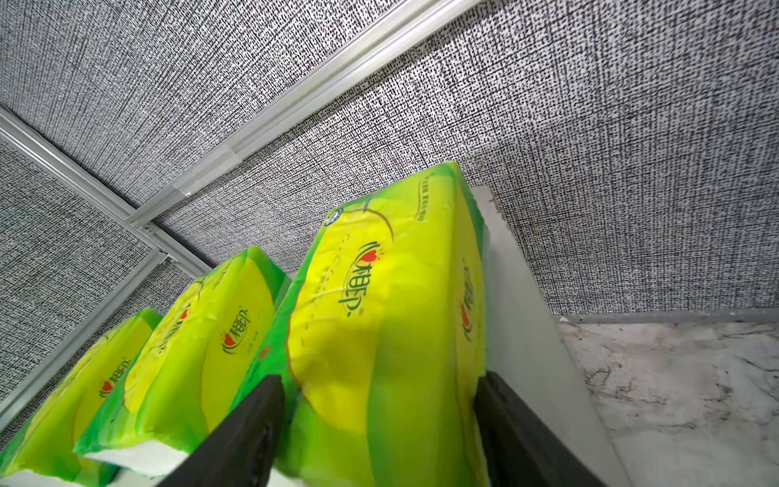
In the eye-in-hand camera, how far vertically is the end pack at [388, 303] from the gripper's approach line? Up 2.4 centimetres
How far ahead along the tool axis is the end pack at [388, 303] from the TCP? Around 1.5 centimetres
